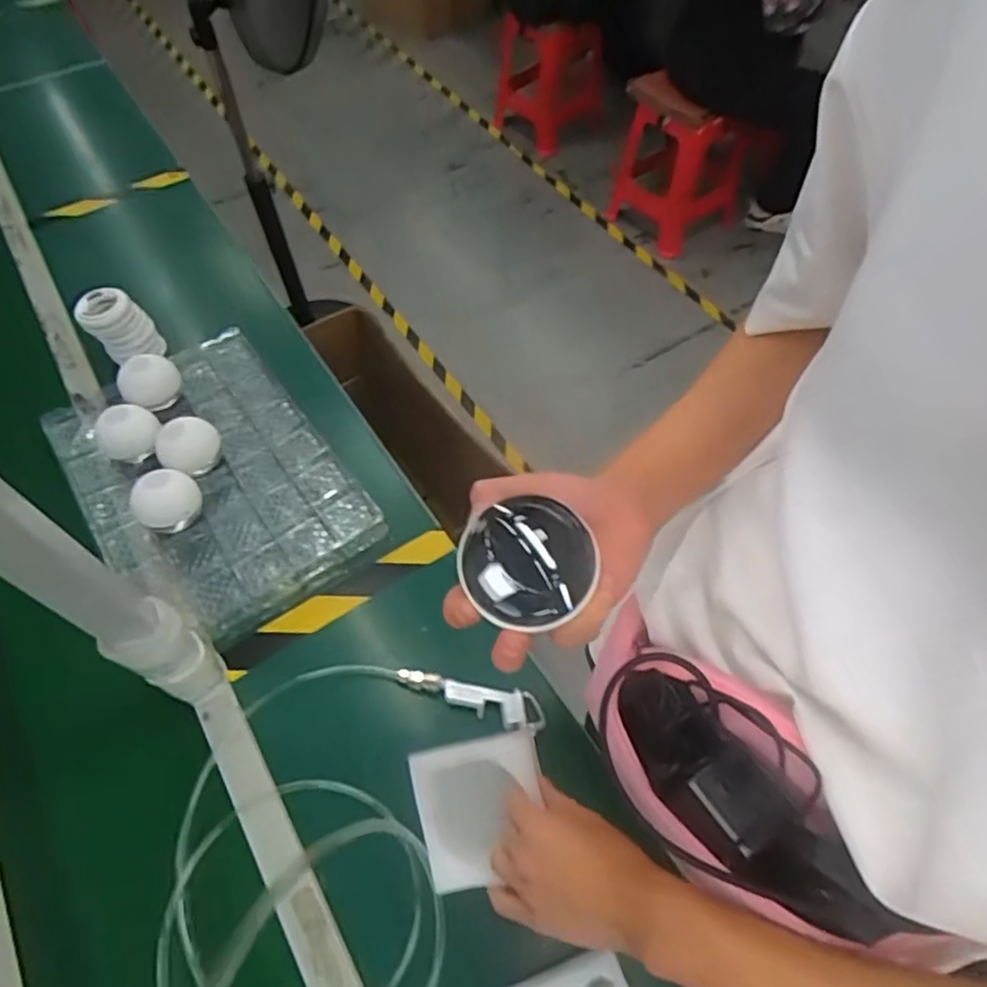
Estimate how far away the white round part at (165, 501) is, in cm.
81.7
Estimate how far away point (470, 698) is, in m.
0.703
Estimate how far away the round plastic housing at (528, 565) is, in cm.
35.9
